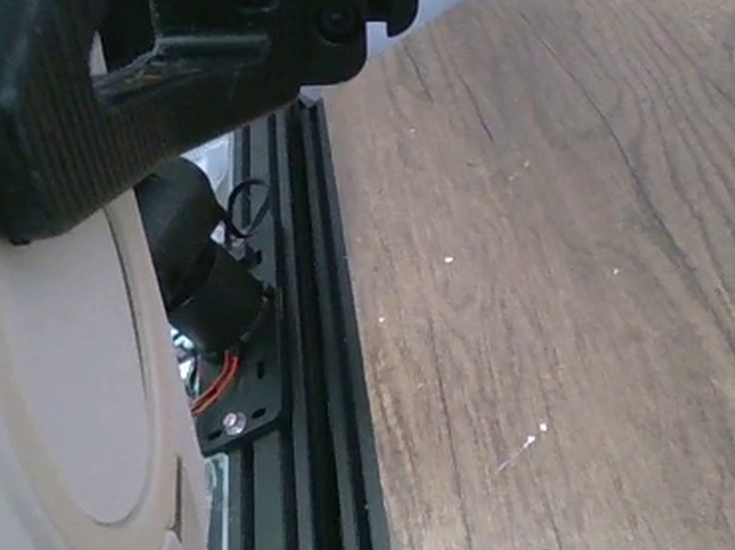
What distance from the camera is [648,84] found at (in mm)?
479

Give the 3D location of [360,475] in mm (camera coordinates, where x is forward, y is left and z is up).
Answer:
(421, 4, -111)

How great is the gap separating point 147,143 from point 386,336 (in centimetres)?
39.5

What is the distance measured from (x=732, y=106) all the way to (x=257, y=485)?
0.340 meters

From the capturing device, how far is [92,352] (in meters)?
0.083

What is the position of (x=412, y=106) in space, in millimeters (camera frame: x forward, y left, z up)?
(608, -34, 129)

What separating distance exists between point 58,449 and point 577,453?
1.048 ft

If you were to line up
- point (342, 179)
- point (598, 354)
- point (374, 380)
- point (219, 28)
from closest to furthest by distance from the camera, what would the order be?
point (219, 28), point (598, 354), point (374, 380), point (342, 179)

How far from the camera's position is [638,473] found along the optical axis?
33.4cm

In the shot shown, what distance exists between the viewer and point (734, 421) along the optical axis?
326mm

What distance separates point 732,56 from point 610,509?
27.5 cm

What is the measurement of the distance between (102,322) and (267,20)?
51 mm

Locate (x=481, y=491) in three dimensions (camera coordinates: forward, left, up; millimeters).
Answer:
(370, -55, -104)

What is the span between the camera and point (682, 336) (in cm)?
36.3

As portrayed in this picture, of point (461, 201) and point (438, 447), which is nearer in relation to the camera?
point (438, 447)

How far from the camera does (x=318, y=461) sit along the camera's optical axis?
0.442 m

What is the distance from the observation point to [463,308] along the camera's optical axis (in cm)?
44.9

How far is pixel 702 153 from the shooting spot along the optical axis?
16.68 inches

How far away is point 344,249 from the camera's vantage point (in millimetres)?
548

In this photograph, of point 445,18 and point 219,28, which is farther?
point 445,18

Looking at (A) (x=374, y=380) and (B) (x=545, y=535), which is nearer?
(B) (x=545, y=535)

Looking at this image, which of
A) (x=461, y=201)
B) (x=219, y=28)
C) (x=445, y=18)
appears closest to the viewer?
(x=219, y=28)

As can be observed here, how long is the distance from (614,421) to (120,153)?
1.059ft
